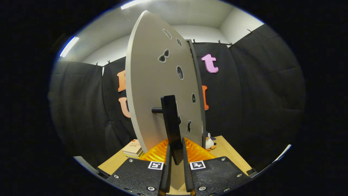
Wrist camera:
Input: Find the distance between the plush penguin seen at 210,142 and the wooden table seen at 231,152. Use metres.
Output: 0.22 meters
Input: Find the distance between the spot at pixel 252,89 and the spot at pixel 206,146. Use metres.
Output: 0.82 meters
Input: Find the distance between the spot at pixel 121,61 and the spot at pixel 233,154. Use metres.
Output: 1.68 meters
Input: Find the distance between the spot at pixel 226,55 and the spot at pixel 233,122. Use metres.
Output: 0.90 meters
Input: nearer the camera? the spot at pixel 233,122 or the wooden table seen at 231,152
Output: the wooden table seen at 231,152
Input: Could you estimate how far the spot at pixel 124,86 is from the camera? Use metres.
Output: 0.91 meters
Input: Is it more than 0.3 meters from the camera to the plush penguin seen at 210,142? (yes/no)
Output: yes
